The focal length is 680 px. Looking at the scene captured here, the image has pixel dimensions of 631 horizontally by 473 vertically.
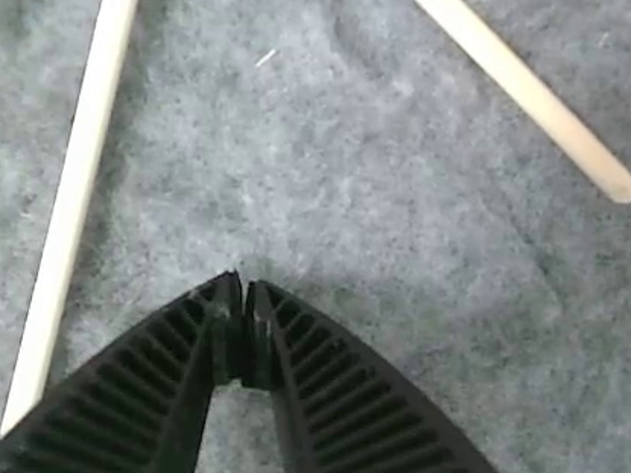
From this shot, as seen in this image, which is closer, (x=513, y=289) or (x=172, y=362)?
(x=172, y=362)

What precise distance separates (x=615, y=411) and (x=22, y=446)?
0.11m

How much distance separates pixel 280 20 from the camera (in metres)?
0.12

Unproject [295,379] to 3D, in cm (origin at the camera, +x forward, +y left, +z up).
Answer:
(10.3, 0.3, -2.1)

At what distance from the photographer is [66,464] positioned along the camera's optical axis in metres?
0.09

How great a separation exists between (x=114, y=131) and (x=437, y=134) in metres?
0.06

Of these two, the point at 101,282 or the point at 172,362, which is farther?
the point at 101,282

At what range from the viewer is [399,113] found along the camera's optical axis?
12.7 cm

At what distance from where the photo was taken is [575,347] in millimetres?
139

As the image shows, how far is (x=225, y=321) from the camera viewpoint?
11.2 centimetres

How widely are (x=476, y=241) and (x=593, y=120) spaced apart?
0.105 ft

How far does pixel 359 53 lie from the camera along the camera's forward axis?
4.91 inches

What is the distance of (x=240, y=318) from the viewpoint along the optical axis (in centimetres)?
12.1

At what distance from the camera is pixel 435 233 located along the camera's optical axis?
5.20 inches

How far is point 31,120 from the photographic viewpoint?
0.12 metres

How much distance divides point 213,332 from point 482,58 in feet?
0.23

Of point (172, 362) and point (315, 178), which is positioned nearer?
point (172, 362)

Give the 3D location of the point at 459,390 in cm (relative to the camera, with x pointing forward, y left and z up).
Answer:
(13.8, -2.8, -3.0)

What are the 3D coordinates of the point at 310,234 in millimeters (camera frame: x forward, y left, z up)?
(130, 1, 0)
